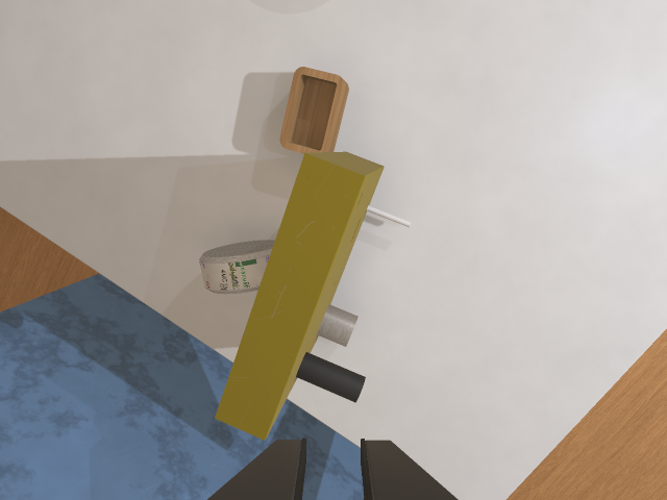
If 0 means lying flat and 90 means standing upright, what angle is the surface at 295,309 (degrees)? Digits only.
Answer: 0
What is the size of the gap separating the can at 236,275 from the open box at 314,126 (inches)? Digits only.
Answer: 3.5
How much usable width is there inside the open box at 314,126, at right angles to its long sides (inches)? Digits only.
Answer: 1.4
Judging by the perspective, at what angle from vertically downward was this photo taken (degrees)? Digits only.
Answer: 16
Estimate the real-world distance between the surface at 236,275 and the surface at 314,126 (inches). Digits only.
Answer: 6.4
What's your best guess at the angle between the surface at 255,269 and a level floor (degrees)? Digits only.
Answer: 34
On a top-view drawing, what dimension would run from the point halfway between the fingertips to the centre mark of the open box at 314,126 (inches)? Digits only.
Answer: 5.4
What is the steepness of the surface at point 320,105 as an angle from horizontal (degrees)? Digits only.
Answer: 0
